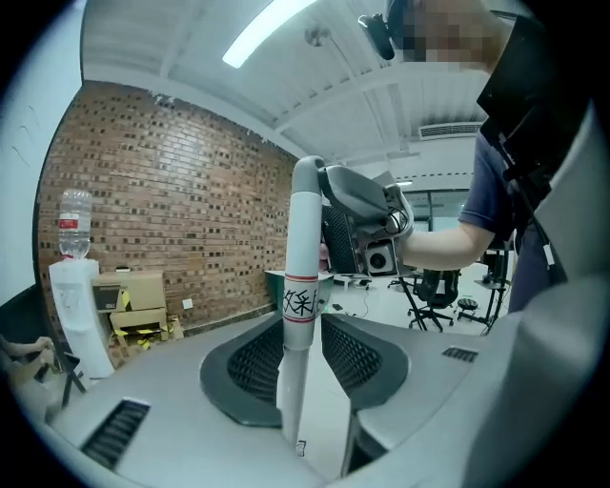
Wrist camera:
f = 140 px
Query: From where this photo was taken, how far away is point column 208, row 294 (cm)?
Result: approximately 126.0 centimeters
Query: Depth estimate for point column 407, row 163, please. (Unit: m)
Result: approximately 2.663 meters
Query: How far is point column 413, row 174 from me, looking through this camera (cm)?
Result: approximately 314.4 centimeters
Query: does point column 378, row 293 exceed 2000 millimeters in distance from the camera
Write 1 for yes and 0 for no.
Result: 1
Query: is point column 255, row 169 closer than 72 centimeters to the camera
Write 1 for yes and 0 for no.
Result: 0
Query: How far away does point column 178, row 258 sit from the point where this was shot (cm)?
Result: approximately 106.0 centimeters
